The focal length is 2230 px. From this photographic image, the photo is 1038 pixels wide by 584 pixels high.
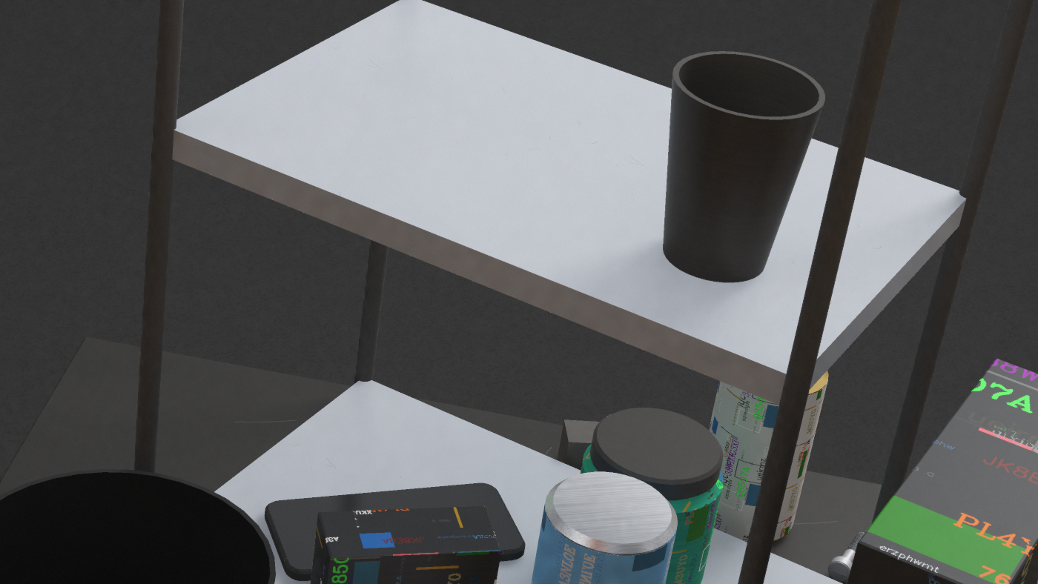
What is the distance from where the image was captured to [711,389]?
122.43 inches

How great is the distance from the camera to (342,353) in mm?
3062

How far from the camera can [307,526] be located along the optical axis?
1.343 meters

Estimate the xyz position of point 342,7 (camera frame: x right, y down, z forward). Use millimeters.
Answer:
(-323, -521, 4069)

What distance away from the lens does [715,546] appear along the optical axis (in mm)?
1395

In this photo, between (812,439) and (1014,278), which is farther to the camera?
(1014,278)

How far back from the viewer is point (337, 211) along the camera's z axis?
113.9 cm

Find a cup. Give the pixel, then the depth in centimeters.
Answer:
(733,159), 106.7 centimeters

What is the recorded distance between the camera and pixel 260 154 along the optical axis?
116.2 cm

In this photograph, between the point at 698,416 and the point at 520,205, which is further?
the point at 698,416

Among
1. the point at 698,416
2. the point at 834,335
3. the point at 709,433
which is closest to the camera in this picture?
the point at 834,335

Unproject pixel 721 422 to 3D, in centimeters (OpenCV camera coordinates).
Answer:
(12.7, 8.2, 140.0)

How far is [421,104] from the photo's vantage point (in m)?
1.238

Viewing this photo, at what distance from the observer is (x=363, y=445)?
4.718ft

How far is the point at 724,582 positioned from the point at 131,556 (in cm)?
35.9

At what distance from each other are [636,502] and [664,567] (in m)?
0.039

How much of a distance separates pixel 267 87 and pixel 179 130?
2.97 inches

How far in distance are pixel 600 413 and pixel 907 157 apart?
106.7 cm
